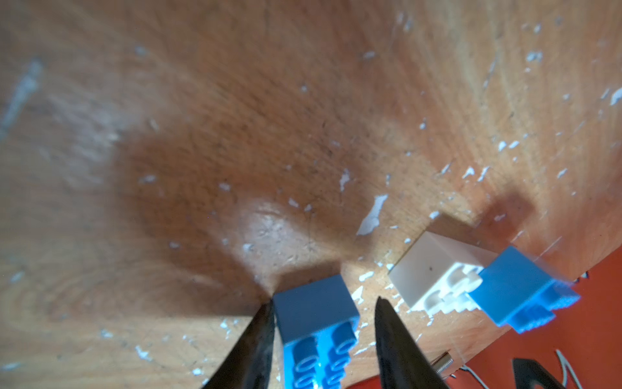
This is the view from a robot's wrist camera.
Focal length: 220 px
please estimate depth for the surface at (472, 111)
76 millimeters or so.

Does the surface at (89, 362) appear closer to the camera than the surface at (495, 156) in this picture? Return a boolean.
true

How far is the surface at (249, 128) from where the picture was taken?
The camera is 52 millimeters from the surface at (249, 128).

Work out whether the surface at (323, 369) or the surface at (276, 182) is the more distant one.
My answer is the surface at (323, 369).

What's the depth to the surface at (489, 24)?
Somewhere near 60 millimeters.

